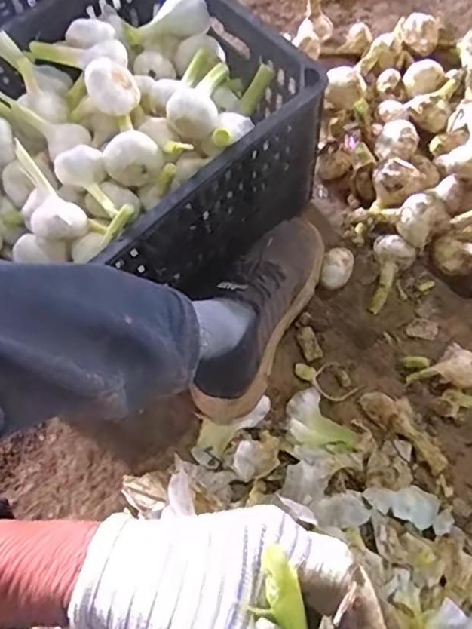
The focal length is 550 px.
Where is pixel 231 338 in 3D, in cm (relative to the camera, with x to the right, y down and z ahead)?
(-0.4, 2.6, 59.6)

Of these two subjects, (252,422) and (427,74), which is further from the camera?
(427,74)

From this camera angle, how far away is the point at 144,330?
471 millimetres

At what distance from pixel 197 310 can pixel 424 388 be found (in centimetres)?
29.5

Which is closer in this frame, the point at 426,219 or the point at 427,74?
the point at 426,219

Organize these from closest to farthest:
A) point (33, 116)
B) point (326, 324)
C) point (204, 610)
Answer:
1. point (204, 610)
2. point (33, 116)
3. point (326, 324)

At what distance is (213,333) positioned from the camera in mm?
582

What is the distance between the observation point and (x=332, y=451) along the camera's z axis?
0.614 metres

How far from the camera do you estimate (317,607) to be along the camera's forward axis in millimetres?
234

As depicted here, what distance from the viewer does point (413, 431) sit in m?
0.624

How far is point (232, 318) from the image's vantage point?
59.8 cm

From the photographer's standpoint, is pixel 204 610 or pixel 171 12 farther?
pixel 171 12

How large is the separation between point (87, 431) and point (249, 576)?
18.38 inches

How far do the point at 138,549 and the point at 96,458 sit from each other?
42.6 centimetres

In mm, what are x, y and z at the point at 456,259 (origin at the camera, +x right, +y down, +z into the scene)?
(273, -69, 677)

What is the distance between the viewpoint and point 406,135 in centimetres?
70.7

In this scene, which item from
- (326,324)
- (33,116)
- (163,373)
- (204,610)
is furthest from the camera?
(326,324)

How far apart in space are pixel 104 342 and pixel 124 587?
0.795ft

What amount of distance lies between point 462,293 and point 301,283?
22.9cm

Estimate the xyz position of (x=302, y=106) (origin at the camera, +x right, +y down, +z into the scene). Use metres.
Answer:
(0.066, -0.206, 0.550)

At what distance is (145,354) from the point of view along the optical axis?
1.573ft

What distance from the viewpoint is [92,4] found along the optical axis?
639 millimetres

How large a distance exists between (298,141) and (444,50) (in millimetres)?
373
